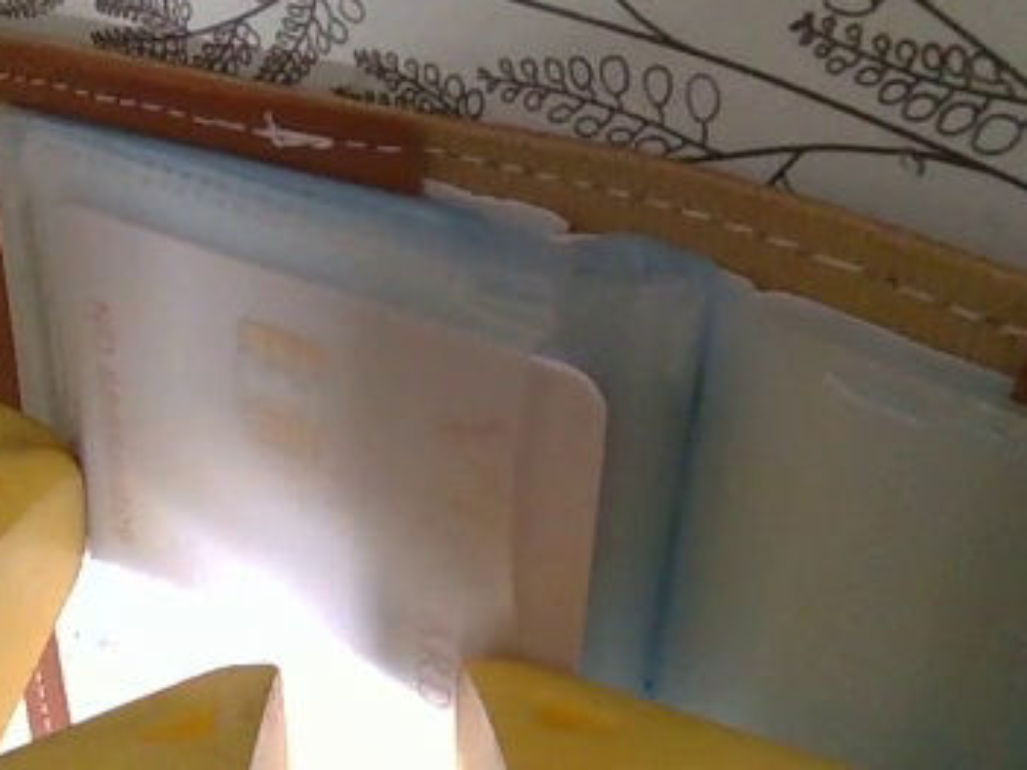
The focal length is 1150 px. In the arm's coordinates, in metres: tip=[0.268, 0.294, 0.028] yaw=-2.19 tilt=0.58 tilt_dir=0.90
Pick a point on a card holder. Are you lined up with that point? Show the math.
Card holder: pixel (969, 554)
Spot straight below the gripper: (411, 672)
Gap right in the picture ~ 0.038 m
Gap up in the picture ~ 0.024 m
Picture right, in the arm's axes = (cos(yaw), sin(yaw)) = (cos(-2.19), sin(-2.19)) = (-0.580, -0.814)
Picture up, in the arm's axes = (-sin(yaw), cos(yaw)) = (0.814, -0.580)
Move = gap right * picture right + gap up * picture up = 0.038 * (-0.580, -0.814) + 0.024 * (0.814, -0.580) = (-0.003, -0.045) m
Target = tip + move = (0.268, 0.294) + (-0.003, -0.045) = (0.265, 0.249) m
Distance to move = sqrt((-0.003)**2 + (-0.045)**2) = 0.045 m
Lined up (within 0.02 m)? 0.045 >= 0.02, so no
